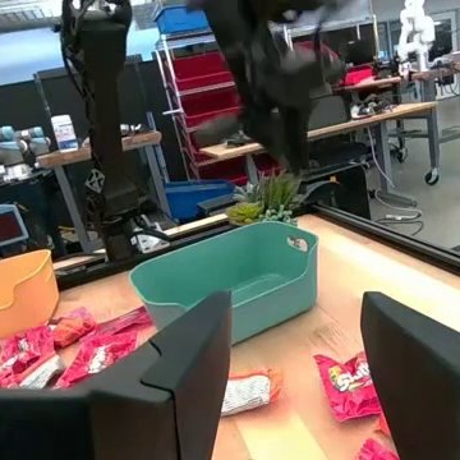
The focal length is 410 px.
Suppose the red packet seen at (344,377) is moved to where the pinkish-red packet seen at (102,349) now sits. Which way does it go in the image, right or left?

left

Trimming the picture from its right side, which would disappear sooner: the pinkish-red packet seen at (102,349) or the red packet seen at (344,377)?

the red packet

